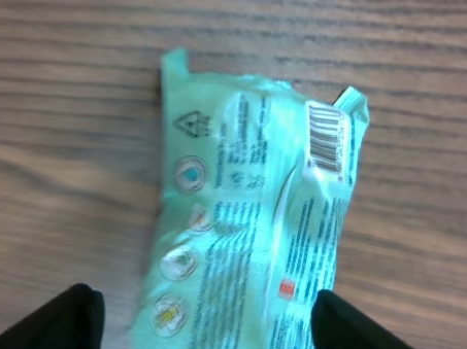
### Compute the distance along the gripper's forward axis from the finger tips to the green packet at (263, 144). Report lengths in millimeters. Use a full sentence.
Projected onto the approach axis, the distance from the fingertips to the green packet at (263, 144) comes to 37 millimeters.

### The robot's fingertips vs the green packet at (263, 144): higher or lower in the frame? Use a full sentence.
In the frame, the robot's fingertips appear lower than the green packet at (263, 144).

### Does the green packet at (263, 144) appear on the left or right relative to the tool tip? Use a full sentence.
Aligning the TCP with the green packet at (263, 144) requires a shift to the right.

